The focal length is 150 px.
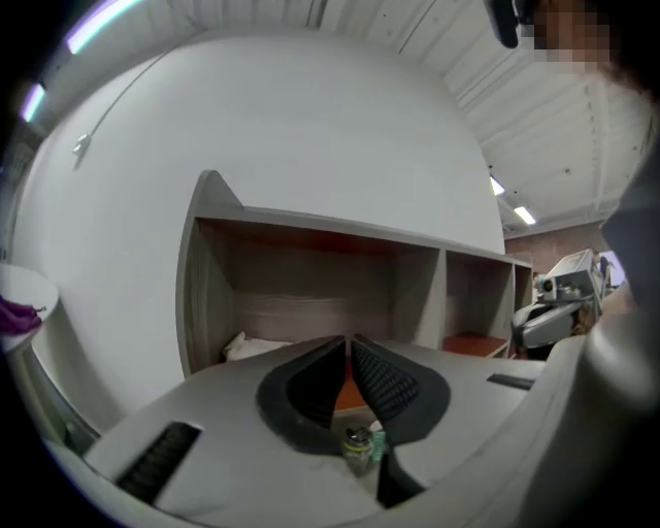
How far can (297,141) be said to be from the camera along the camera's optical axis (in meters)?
0.31

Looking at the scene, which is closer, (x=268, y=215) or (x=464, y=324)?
(x=268, y=215)

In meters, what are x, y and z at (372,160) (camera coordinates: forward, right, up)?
(0.353, 0.075, 0.250)

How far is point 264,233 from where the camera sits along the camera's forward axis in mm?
181

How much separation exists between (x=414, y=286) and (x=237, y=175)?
403mm

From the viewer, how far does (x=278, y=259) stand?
0.853 feet

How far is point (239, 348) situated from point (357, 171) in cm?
41.0

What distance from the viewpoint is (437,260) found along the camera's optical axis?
7.88 inches

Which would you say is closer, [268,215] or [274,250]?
[268,215]

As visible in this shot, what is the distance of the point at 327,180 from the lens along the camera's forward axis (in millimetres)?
315

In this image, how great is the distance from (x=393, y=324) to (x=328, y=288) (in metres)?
0.15

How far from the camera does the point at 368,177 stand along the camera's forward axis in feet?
1.12

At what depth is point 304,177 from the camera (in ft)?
0.99

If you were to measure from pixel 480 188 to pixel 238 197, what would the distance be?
32.82 inches

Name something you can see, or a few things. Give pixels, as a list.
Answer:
- small jar (358, 444)

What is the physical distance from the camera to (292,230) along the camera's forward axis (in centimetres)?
16.6

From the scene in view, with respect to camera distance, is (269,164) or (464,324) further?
(464,324)

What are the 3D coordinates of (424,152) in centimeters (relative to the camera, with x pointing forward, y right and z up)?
(41.3, 26.3, 34.7)
